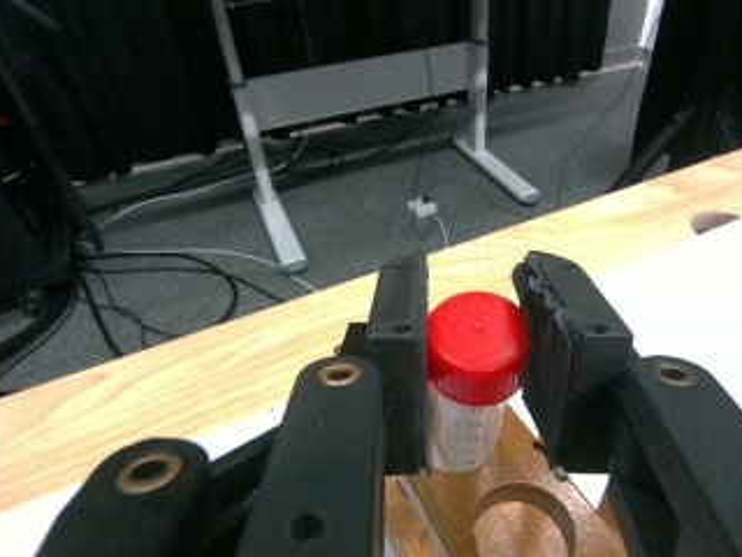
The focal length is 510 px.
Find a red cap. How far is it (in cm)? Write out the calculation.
Location: (478, 330)
Edge pixels: (477, 293), (477, 404)
Span in pixels = 404 - 293 = 111 px
Real span ≈ 2.0 cm
Distance = focal length * real span / span in pixels = 510 * 2.0 / 111 = 9.2 cm
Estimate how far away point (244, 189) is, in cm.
172.3
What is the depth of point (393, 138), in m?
1.99
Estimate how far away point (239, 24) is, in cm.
160.8
